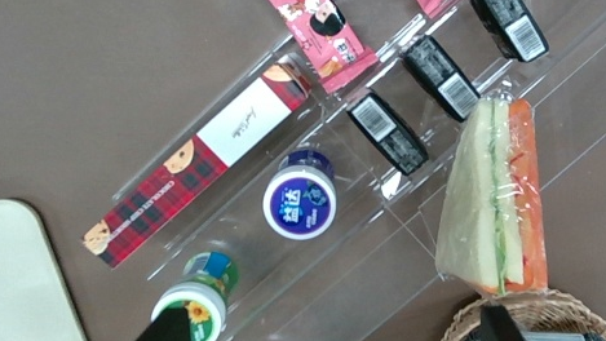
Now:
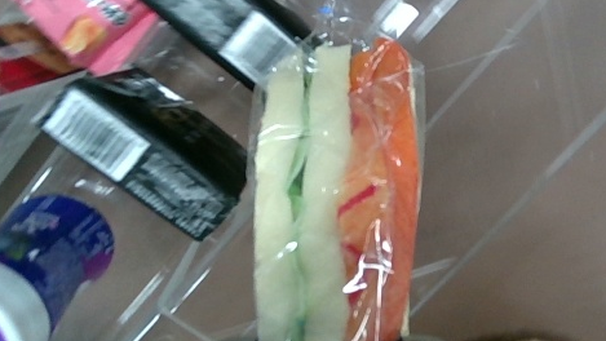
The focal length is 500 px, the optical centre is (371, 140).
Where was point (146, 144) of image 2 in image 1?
[394, 125]
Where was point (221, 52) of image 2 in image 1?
[438, 88]
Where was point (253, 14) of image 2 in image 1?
[454, 73]
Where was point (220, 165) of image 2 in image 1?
[419, 141]
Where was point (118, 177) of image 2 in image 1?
[378, 139]
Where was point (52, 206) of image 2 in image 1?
[314, 155]
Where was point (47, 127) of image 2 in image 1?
[353, 112]
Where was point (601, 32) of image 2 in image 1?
[601, 99]
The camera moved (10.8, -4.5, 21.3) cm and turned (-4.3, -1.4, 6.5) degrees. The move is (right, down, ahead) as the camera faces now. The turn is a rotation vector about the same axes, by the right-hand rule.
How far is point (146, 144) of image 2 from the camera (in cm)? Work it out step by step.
Same point in image 1: (394, 125)
Lens distortion: small
Corrected for the turn = (394, 125) rotated by (4.3, 1.4, -6.5) degrees = (402, 84)
Shift in x = 402 - 146 = 256 px
Pixels from centre = 402 - 371 = 31 px
Depth = (focal length * move right - pixels from centre * move ahead) / shift = (500 * 10.8 - 31 * 21.3) / 256 = (5400 - 660.3) / 256 = 4739.7 / 256 = 18.5 cm
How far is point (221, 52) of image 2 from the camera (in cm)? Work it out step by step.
Same point in image 1: (438, 88)
Lens distortion: small
Corrected for the turn = (438, 88) rotated by (4.3, 1.4, -6.5) degrees = (443, 41)
Shift in x = 443 - 221 = 222 px
Pixels from centre = 443 - 371 = 72 px
Depth = (focal length * move right - pixels from centre * move ahead) / shift = (500 * 10.8 - 72 * 21.3) / 222 = (5400 - 1533.6) / 222 = 3866.4 / 222 = 17.4 cm
